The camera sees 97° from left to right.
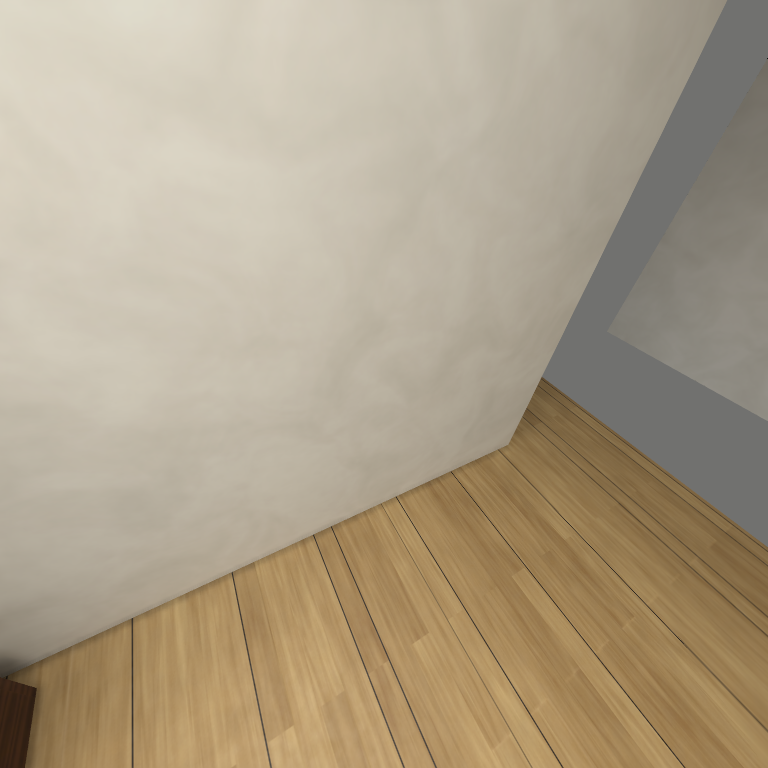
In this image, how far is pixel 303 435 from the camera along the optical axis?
151.5 cm

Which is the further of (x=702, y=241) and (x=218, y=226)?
(x=702, y=241)

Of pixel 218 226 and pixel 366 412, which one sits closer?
pixel 218 226

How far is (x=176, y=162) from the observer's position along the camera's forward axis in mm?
758

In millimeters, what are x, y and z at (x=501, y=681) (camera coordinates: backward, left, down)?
(-1650, -572, 1447)

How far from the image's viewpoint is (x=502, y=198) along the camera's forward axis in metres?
1.25

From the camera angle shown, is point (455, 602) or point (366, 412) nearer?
point (366, 412)

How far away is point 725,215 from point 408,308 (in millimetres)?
3799

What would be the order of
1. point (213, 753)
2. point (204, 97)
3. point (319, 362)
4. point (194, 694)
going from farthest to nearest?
point (194, 694) → point (213, 753) → point (319, 362) → point (204, 97)

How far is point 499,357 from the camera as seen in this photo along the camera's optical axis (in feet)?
6.28

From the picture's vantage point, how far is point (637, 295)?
13.044 ft

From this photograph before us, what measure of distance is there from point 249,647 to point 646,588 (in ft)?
7.42

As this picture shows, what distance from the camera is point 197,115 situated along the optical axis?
2.391 feet

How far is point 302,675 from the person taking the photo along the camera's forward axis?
161.1 centimetres

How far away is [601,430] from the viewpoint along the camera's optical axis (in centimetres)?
301.2

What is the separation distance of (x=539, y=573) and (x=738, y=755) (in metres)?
0.98

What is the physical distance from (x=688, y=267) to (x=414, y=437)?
11.985 feet

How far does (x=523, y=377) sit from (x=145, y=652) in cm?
251.3

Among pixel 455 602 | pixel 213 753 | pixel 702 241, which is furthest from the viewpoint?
pixel 702 241

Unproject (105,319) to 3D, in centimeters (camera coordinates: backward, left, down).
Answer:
(-87.6, 71.9, -16.6)

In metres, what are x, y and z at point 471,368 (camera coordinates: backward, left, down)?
(-1.843, -0.475, -0.084)

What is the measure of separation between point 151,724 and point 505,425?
2472mm

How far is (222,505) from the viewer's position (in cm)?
153.7
